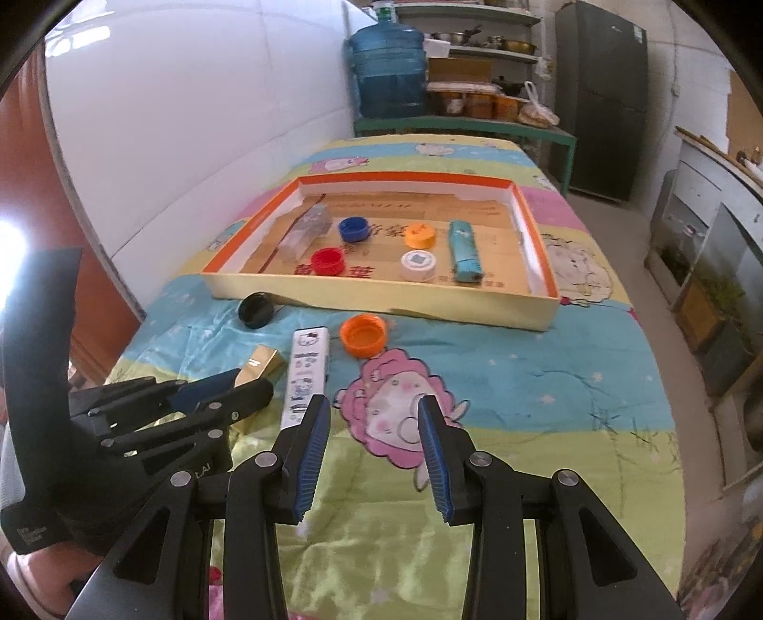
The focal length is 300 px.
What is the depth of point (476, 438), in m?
0.151
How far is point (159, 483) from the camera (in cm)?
6.9
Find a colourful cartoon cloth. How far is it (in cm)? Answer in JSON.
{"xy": [573, 395], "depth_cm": 15.8}
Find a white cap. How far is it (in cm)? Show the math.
Location: (417, 263)
Endpoints: (400, 265), (436, 265)
Span in pixels = 436 - 400 = 36 px
Real span ≈ 2.9 cm
Distance from the camera = focal length × real span / span in pixels = 300 × 2.9 / 36 = 24.2 cm
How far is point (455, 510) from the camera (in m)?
0.063
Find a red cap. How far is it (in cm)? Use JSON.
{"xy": [327, 261], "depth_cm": 26.9}
